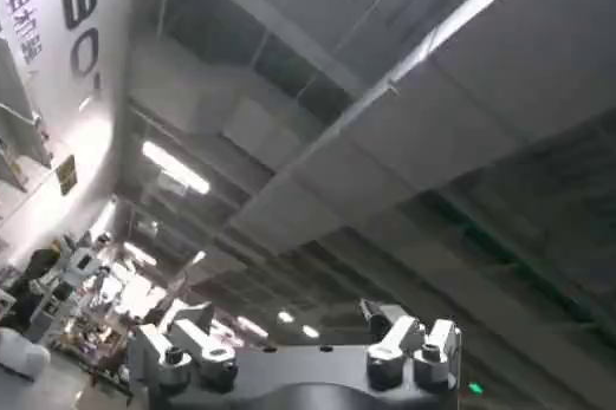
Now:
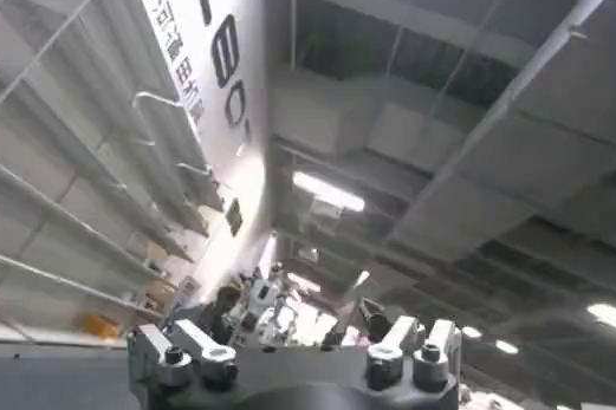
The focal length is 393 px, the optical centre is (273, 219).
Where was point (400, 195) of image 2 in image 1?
[244, 186]
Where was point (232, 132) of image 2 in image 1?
[76, 83]
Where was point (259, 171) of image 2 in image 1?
[105, 132]
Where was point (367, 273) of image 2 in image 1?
[203, 253]
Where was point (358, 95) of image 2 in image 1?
[220, 81]
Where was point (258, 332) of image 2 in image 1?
[72, 301]
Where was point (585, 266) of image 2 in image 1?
[376, 273]
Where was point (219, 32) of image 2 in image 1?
out of view
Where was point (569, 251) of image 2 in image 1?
[367, 259]
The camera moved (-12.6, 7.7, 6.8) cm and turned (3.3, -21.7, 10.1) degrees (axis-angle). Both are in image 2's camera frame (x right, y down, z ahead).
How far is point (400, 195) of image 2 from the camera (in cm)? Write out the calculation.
Match in image 1: (244, 186)
Lens distortion: small
Without the rotation = (244, 186) rotated by (-3.3, 21.7, -10.1) degrees = (392, 200)
Shift in x = 392 - 400 = -8 px, too small to triangulate
Estimated depth ≈ 621.1 cm
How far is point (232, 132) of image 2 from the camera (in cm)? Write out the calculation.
Match in image 1: (76, 83)
Lens distortion: small
Without the rotation = (76, 83) rotated by (-3.3, 21.7, -10.1) degrees = (224, 141)
Shift in y = 141 - 132 = 9 px, too small to triangulate
Estimated depth ≈ 475.2 cm
